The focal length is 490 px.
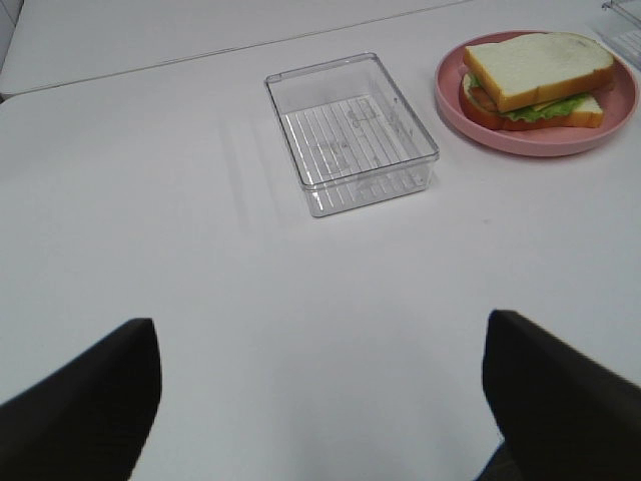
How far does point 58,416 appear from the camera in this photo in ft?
0.253

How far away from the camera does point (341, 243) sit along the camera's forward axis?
0.457 metres

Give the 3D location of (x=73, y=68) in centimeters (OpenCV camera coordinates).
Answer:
(-34.2, -20.9, 69.6)

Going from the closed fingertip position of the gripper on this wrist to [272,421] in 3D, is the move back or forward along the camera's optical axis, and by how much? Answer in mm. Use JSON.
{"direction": "forward", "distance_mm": 233}

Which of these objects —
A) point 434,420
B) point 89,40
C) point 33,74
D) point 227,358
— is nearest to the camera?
point 434,420

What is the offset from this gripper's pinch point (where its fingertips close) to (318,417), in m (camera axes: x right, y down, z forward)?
(0.000, 0.110, 0.232)

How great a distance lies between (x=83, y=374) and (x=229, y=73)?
2.023 feet

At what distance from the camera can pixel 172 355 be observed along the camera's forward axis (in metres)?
0.394

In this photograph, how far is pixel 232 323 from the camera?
1.343 ft

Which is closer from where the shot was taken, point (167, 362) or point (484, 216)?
point (167, 362)

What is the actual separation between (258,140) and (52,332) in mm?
281

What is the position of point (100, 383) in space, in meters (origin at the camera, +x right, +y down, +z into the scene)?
(-0.040, 0.030, 0.091)

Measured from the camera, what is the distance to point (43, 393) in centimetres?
8.4

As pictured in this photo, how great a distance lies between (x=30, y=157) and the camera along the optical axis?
573 mm

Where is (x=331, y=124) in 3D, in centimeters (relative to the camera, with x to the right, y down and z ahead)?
(1.4, -10.9, 57.2)

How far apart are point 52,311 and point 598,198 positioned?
0.503 m

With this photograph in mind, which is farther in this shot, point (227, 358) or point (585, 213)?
point (585, 213)

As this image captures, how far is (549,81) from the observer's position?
0.495 m

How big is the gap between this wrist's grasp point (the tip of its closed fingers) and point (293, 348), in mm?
279

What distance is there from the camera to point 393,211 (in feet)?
1.565

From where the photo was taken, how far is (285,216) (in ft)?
1.586

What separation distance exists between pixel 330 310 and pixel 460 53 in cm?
37.6

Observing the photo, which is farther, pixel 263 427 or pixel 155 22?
pixel 155 22

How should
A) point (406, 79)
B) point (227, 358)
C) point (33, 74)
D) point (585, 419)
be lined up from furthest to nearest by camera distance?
1. point (33, 74)
2. point (406, 79)
3. point (227, 358)
4. point (585, 419)

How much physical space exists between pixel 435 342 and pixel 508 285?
8.4 centimetres

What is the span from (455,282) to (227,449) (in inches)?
8.68

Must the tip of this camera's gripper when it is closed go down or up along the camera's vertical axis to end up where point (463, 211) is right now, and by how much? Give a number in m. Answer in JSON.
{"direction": "up", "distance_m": 0.038}
